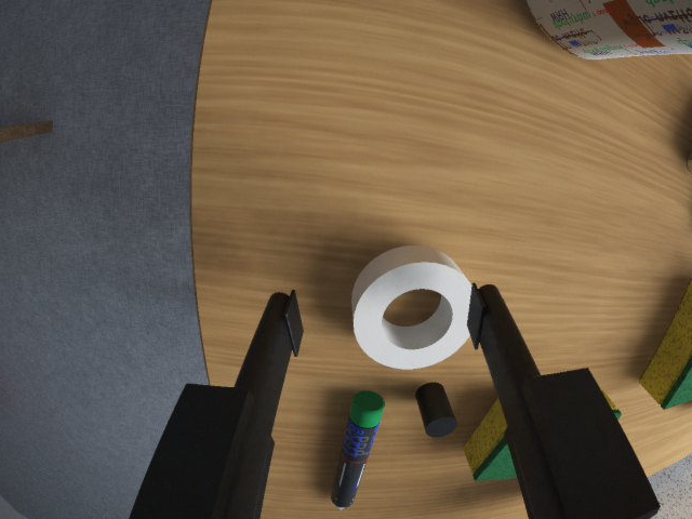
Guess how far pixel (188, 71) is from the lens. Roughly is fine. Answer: ~27 inches
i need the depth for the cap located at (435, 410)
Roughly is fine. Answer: ~7 inches
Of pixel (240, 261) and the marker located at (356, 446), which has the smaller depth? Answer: pixel (240, 261)
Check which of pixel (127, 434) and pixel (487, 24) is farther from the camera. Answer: pixel (127, 434)
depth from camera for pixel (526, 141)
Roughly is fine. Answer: ~5 inches
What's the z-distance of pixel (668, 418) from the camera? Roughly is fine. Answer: ~10 inches
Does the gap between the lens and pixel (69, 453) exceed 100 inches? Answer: no
